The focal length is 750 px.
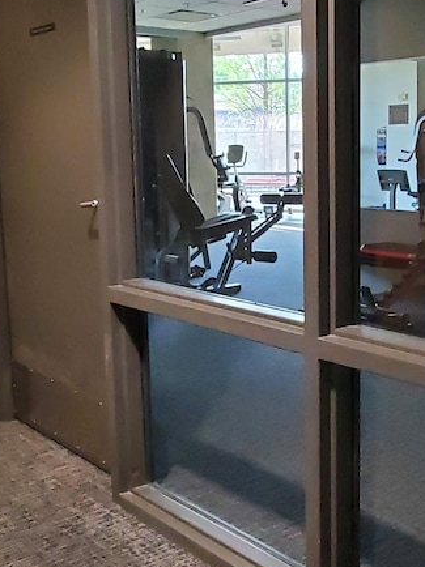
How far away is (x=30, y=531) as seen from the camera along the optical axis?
279cm

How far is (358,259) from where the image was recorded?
2.01 meters

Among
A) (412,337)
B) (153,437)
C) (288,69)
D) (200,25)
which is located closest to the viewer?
(412,337)

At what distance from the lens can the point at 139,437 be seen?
2981 mm

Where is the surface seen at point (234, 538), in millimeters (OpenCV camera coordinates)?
(77, 855, 2523)

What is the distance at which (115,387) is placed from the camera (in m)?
2.93

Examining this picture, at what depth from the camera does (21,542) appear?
2709 millimetres

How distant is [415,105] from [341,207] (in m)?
4.66

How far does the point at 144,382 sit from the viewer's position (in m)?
2.98

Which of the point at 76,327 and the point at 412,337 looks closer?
the point at 412,337

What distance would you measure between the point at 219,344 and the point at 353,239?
3104mm

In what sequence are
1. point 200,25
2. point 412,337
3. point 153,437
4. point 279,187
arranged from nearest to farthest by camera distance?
1. point 412,337
2. point 153,437
3. point 279,187
4. point 200,25

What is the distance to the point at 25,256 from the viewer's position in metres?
3.71

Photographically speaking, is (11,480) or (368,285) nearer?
(368,285)

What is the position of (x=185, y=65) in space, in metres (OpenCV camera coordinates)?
(-0.14, -1.17, 4.10)

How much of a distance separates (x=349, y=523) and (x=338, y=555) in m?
0.10

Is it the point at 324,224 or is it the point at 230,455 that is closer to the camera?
the point at 324,224

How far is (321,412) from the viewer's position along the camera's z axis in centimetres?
203

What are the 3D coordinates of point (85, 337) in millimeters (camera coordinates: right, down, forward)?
(-539, 234, 3322)

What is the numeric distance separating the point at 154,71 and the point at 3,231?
1.21 m

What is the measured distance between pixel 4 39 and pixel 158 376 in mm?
1702

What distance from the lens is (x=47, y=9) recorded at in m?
3.21

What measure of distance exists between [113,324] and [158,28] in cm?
124
